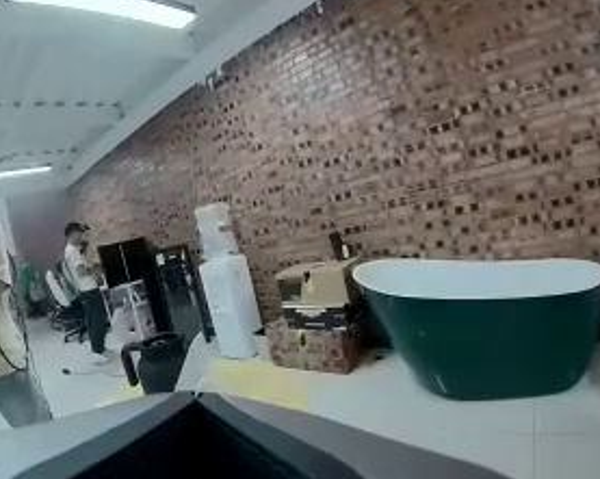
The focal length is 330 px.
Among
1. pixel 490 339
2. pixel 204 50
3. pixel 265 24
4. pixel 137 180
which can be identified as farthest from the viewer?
pixel 137 180

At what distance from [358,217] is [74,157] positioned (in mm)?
4513

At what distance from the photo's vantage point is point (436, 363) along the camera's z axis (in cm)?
159.2

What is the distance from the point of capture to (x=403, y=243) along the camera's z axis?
7.164ft

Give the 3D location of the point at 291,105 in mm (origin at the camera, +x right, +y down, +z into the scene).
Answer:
(-34, -982, 2353)

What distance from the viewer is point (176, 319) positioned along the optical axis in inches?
119.09

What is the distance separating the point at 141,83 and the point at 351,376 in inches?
137.33

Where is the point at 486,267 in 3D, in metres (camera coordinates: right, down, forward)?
(1.070, 0.154, 1.871)

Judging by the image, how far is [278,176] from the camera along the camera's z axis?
2543 millimetres

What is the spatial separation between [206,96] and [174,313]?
2.097m

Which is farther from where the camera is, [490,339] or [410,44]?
[410,44]

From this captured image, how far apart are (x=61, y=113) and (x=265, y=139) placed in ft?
8.424

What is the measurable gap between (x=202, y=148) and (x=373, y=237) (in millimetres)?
1705

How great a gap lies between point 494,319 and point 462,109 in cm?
115.4

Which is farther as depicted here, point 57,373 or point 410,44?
point 57,373

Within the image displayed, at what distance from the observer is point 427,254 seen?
83.30 inches

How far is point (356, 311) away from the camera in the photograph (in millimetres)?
2159

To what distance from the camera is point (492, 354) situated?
1.429 metres

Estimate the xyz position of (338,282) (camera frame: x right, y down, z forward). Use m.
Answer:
(0.241, 0.262, 2.050)

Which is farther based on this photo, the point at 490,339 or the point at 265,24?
the point at 265,24

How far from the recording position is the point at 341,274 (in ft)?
6.668

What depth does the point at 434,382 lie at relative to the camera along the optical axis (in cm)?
167.5

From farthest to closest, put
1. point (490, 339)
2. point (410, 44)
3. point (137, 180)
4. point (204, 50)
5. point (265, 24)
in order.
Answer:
point (137, 180) > point (204, 50) > point (265, 24) > point (410, 44) > point (490, 339)
